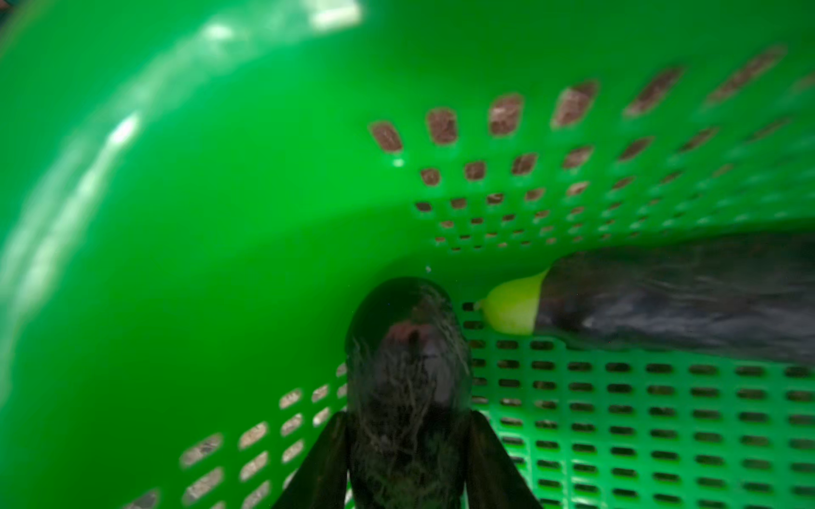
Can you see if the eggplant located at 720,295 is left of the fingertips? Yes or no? No
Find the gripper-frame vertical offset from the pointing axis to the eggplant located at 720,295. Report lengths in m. The gripper should go 0.044 metres up.
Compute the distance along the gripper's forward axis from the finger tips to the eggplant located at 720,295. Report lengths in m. Close to 0.006 metres.
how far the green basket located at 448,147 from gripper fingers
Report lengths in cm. 8.2 centimetres from the fingertips.
